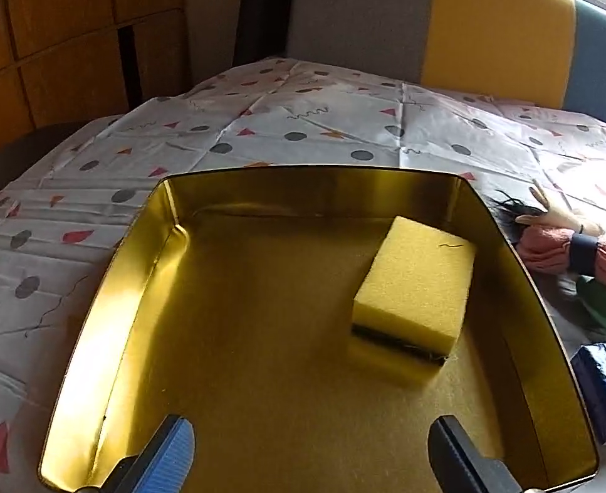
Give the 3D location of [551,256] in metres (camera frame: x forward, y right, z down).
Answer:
(0.287, 0.217, 0.000)

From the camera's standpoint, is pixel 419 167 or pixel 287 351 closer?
pixel 287 351

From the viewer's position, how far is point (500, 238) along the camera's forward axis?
261mm

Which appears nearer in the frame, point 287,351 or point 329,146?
point 287,351

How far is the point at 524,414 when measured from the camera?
0.198m

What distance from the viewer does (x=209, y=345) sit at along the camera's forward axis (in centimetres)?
24.8

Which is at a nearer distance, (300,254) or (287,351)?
(287,351)

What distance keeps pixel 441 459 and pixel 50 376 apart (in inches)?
10.21

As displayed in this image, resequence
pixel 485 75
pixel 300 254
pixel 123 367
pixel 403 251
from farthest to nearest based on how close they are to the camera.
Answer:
pixel 485 75
pixel 300 254
pixel 403 251
pixel 123 367

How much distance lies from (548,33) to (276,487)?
109.4 centimetres

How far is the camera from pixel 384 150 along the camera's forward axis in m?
0.475

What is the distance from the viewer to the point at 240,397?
0.217 meters

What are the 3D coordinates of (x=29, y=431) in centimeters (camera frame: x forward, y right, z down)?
(18.7, -18.6, 11.3)

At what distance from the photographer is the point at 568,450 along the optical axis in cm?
14.9

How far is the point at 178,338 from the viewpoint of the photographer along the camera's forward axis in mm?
252

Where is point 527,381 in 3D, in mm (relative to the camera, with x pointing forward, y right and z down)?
(208, 146, 82)

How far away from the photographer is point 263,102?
2.000 feet

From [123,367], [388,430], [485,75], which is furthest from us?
[485,75]

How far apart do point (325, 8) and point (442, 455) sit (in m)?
1.084

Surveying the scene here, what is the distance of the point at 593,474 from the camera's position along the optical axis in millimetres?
118

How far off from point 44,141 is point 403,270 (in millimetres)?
730

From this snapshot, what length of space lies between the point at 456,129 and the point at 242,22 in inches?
32.40

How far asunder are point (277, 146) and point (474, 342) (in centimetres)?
34.2
